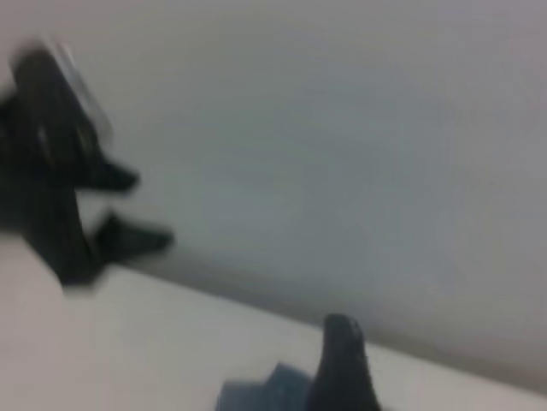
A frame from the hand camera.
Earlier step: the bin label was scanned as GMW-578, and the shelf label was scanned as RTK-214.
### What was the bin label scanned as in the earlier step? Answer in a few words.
It was GMW-578.

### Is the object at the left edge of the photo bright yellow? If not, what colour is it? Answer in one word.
Black

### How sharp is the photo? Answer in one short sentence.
The photo is blurry, with soft edges on everything in view.

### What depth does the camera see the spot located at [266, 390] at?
About 79.4 cm

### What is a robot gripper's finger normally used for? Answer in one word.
Grasping

